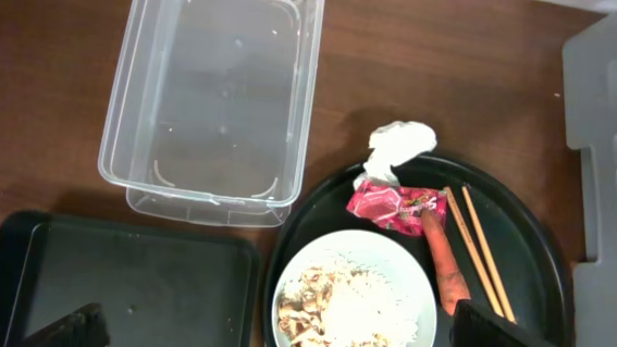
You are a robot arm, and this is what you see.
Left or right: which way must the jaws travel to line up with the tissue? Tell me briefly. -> My answer: right.
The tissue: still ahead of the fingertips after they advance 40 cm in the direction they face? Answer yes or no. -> No
